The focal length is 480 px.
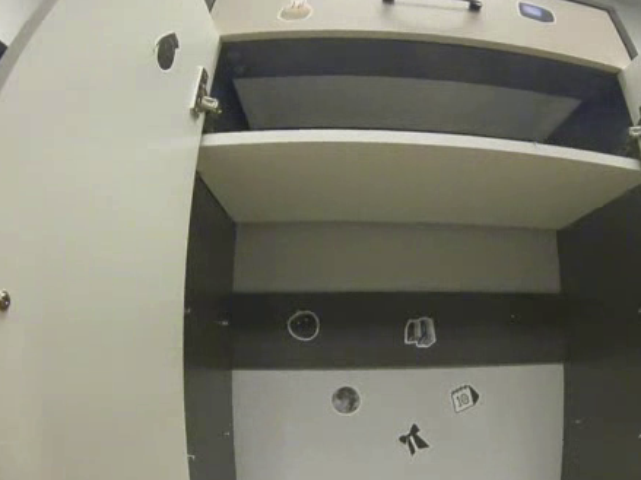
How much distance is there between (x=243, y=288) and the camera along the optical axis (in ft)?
2.066

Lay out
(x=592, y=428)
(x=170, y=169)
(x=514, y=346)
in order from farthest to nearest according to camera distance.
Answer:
(x=514, y=346), (x=592, y=428), (x=170, y=169)

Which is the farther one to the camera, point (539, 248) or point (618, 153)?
point (539, 248)

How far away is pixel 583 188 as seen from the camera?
1.522 feet

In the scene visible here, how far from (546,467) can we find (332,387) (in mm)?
342

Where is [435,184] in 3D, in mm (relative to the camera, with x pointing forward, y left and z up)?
(498, -123, 72)

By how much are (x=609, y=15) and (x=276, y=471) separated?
31.32 inches

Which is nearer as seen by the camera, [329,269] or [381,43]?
[381,43]

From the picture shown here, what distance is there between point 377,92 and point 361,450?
1.713 feet

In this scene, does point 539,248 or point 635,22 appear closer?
point 635,22

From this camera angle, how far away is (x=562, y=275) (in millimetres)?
601

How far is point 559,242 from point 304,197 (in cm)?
36.9

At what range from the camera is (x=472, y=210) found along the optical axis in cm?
57.9

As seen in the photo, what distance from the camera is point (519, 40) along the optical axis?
405 mm

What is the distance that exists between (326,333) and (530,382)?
0.977 ft

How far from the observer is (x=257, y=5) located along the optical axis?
16.81 inches

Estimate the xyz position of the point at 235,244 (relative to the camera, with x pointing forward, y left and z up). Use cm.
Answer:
(64.6, 11.8, -0.4)

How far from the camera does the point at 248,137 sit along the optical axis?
1.360 ft

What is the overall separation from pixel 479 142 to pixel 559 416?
45.5 centimetres

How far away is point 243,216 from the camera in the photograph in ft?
2.070

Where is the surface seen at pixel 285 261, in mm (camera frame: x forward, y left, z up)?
(638, 48, -33)

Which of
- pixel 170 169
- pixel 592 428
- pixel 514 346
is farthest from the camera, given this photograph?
pixel 514 346

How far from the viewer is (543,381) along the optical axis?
570 millimetres
